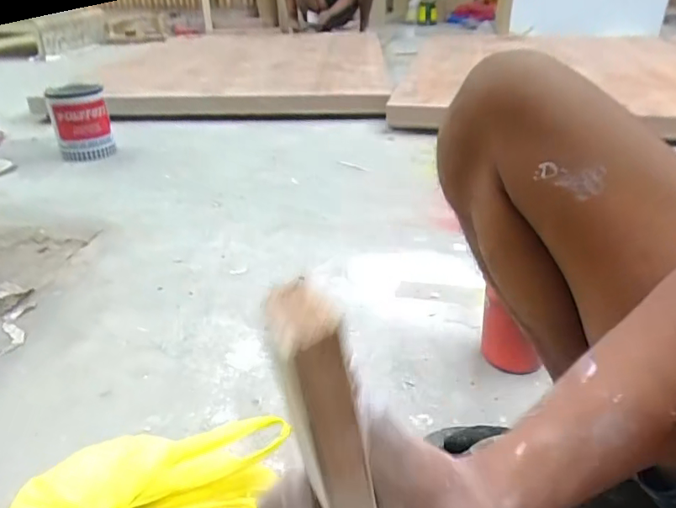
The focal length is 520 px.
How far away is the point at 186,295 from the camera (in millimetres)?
940

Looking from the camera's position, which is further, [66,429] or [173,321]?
[173,321]

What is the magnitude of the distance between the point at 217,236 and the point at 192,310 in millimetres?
259

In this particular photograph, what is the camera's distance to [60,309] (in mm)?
901

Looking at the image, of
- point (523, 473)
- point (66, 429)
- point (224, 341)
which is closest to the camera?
point (523, 473)

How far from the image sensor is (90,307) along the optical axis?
2.974 ft

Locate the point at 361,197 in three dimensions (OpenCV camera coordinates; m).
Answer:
(0.059, -0.144, 1.309)

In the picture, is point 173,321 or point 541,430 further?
point 173,321

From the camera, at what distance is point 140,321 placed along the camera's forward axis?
865mm

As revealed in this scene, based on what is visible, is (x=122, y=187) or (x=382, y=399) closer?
(x=382, y=399)

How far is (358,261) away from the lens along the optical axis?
1.039 m

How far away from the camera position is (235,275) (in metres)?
1.010

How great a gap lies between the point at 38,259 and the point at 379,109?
4.376ft

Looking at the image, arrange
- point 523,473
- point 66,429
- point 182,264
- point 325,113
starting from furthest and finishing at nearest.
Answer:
point 325,113
point 182,264
point 66,429
point 523,473

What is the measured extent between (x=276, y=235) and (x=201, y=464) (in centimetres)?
67.9

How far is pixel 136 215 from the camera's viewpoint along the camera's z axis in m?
1.262

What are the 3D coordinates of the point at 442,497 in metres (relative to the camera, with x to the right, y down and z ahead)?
(0.041, 0.096, 0.204)

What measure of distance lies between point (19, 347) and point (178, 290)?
26.2cm

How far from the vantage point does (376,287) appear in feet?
3.093

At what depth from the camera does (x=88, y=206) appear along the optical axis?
1286 millimetres

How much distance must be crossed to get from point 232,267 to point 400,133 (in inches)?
38.83

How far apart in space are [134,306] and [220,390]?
0.281 m

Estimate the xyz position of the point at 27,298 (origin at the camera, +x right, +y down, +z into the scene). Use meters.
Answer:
(-0.561, 0.081, 0.934)
